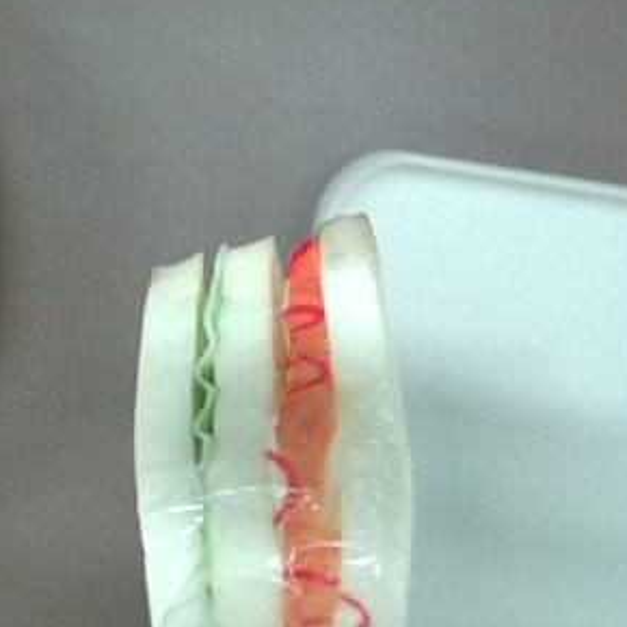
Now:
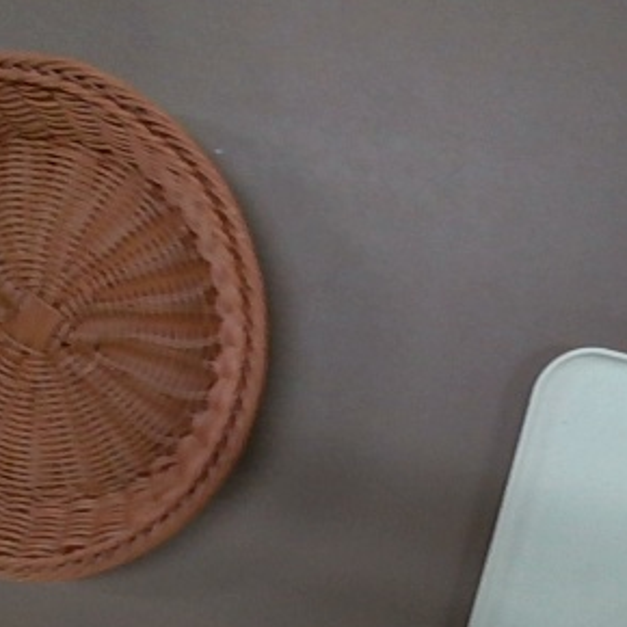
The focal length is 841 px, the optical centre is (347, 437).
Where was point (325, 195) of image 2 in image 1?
out of view
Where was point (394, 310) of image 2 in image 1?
[124, 129]
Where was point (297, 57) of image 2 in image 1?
out of view
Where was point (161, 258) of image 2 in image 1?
out of view
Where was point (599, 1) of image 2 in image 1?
out of view
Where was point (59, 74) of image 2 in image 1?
out of view
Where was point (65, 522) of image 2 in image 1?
out of view
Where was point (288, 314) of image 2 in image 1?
out of view
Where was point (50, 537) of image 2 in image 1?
out of view
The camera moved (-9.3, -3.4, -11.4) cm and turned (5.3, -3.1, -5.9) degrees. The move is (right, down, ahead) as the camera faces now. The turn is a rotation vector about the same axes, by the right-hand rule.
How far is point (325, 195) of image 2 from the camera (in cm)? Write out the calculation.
In image 1: out of view, so can't triangulate
Estimated depth ≈ 48.9 cm
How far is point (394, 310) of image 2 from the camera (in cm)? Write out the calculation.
In image 1: (124, 129)
Lens distortion: small
With the camera's turn undone = (124, 129) rotated by (-5.3, 3.1, 5.9) degrees = (205, 200)
Shift in x = 205 − 394 = -189 px
Pixels from centre = 205 − 347 = -142 px
Depth = (focal length × move right − pixels from centre × move ahead) / shift = (841 × (-9.3) − (-142) × (-11.4)) / (-189) = (-7821.3 − 1618.8) / (-189) = -9440.1 / (-189) = 49.9 cm
